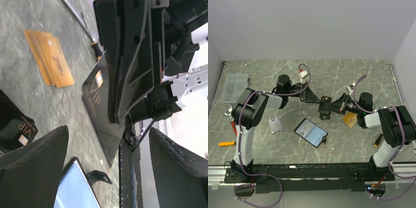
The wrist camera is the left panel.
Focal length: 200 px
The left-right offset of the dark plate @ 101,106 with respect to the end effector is 6 millimetres to the left.
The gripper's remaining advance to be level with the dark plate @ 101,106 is 21 millimetres.
